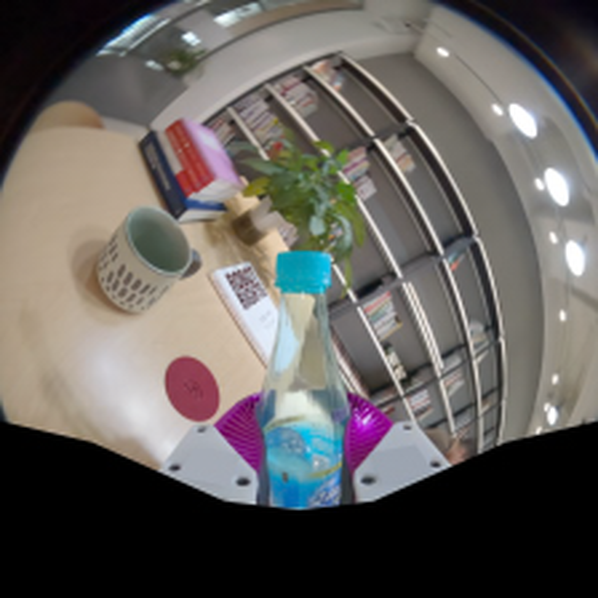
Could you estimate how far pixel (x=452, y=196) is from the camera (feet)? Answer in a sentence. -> From where the picture was taken, pixel (x=452, y=196) is about 5.0ft away.
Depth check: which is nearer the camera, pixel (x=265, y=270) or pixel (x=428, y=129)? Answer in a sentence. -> When pixel (x=265, y=270) and pixel (x=428, y=129) are compared by distance to the camera, the closer is pixel (x=265, y=270).
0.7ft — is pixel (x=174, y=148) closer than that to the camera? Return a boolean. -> False
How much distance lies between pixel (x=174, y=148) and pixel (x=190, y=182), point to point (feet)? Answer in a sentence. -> The straight-line distance between pixel (x=174, y=148) and pixel (x=190, y=182) is 0.3ft.
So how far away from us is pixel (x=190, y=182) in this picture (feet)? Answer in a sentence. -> Relative to the camera, pixel (x=190, y=182) sits at a depth of 1.2ft.
